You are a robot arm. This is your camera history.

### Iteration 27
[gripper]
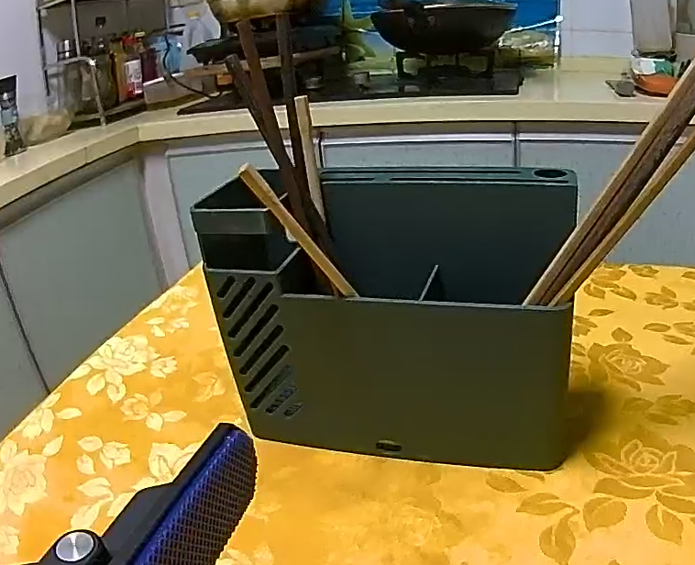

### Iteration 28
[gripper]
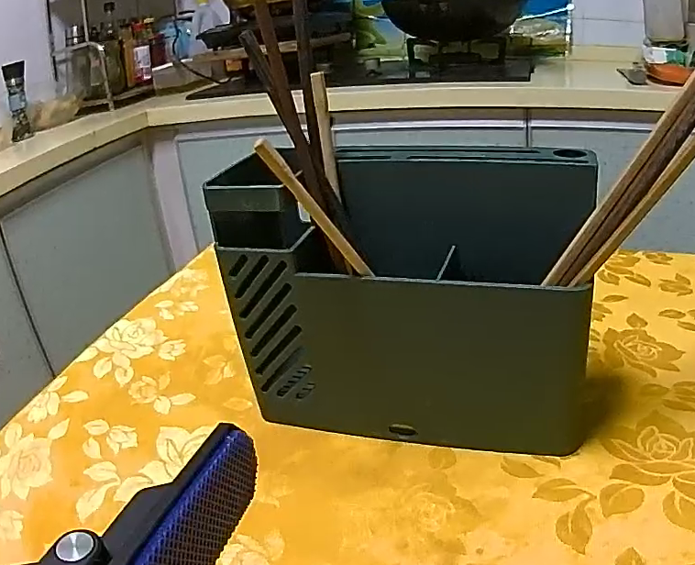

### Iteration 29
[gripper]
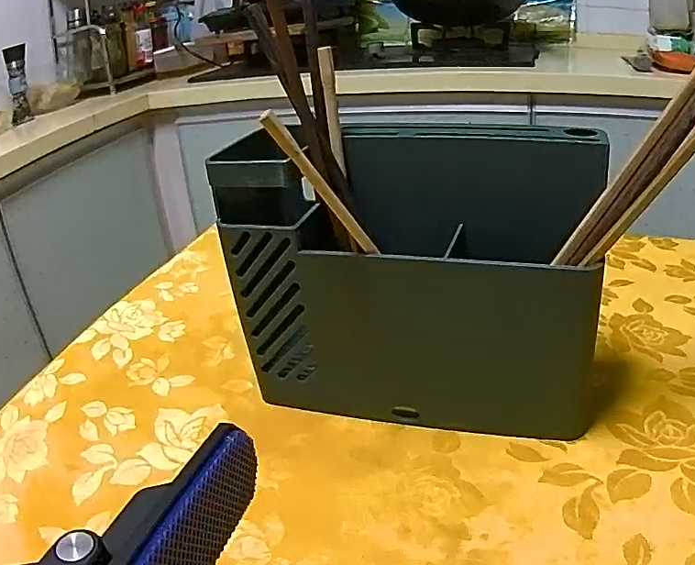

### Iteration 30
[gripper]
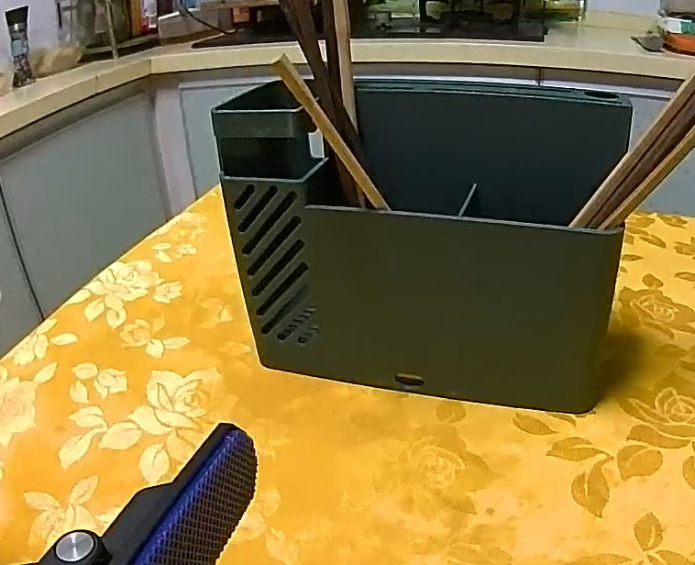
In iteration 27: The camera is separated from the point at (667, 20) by one thousand ninety-six millimetres.
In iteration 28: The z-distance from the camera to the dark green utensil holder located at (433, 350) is two hundred ninety-six millimetres.
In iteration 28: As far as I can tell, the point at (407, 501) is two hundred ninety-five millimetres from the camera.
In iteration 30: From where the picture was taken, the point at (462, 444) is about two hundred eighty-four millimetres away.
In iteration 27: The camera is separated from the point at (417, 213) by three hundred nine millimetres.
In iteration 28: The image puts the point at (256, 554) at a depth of two hundred seventy-five millimetres.
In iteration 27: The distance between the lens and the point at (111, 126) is one thousand two hundred forty-three millimetres.
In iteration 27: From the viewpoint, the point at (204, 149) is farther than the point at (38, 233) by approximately two hundred eight millimetres.
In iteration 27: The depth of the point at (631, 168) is two hundred fifty-seven millimetres.
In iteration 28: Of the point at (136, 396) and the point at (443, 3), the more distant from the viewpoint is the point at (443, 3).
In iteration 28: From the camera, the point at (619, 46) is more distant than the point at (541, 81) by three hundred nineteen millimetres.
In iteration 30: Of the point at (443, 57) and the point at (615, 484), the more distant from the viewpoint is the point at (443, 57).
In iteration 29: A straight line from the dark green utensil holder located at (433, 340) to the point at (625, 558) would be one hundred fifty millimetres long.
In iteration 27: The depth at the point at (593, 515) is two hundred sixty-nine millimetres.
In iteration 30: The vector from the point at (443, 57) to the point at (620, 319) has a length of six hundred ninety-one millimetres.
